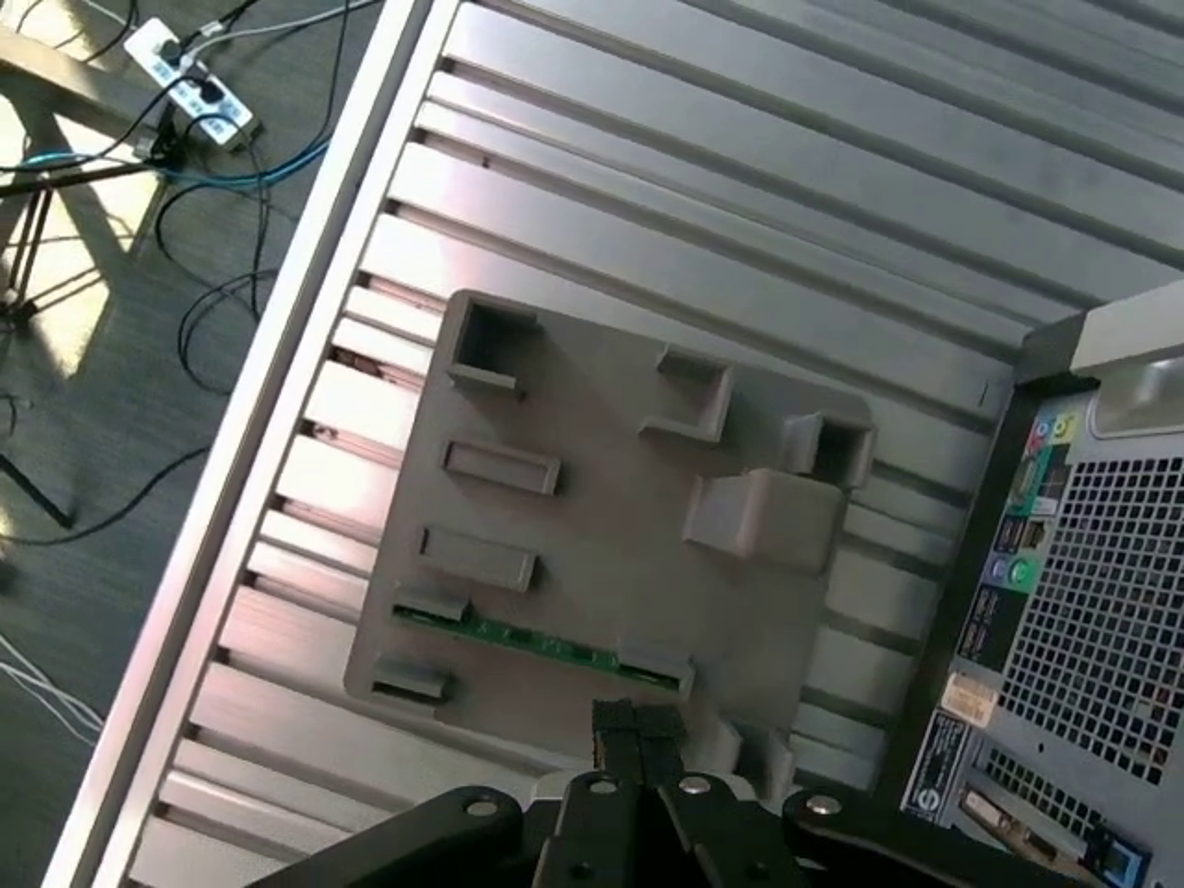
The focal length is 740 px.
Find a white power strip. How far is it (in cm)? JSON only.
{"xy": [198, 93], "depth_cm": 117.6}
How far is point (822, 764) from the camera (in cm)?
36.5
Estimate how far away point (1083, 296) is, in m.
0.38
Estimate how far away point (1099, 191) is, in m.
0.38
